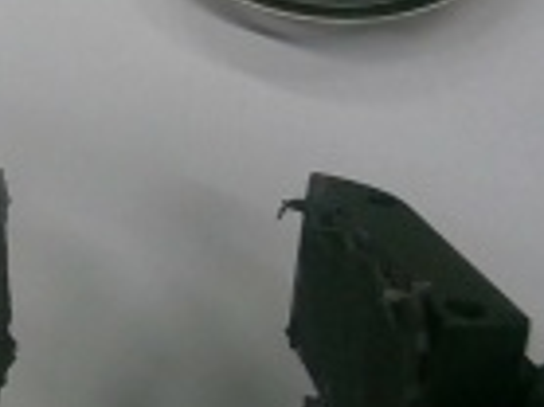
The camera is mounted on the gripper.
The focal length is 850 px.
I'm trying to tell which is farther from the camera, point [9, 21] or point [440, 260].
Answer: point [9, 21]
Give the depth of point [338, 72] relative to the camera. Say it as you would aloud.
Answer: seven inches
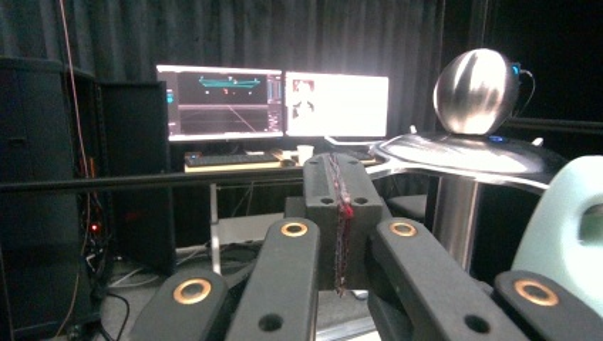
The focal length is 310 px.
I'm trying to tell which is farther from the camera, point [575, 63] or point [185, 117].
Answer: point [185, 117]
Give the depth of point [132, 88] relative to the camera. Say it as you would aloud.
Answer: fifty-nine inches
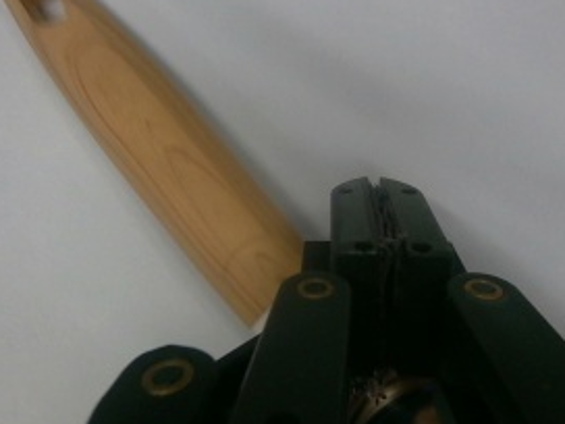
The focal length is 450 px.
I'm trying to tell which is farther from the camera, point [308, 292] or point [111, 237].
Answer: point [111, 237]
Give the depth of point [304, 159] relative to the camera. Say it as you would aloud.
Answer: five inches
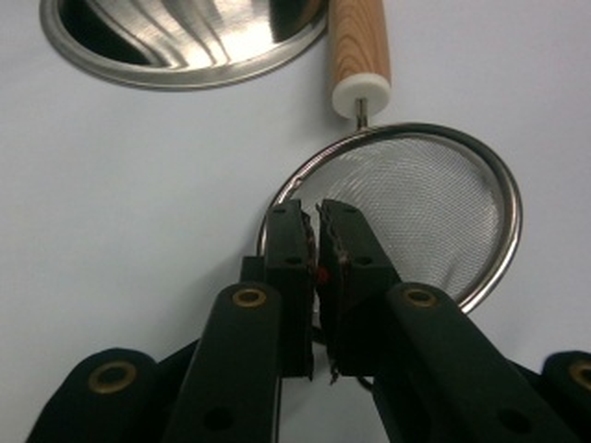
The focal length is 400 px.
Give the depth of point [420, 251] relative to the camera. Say it as you would aloud.
Answer: five inches
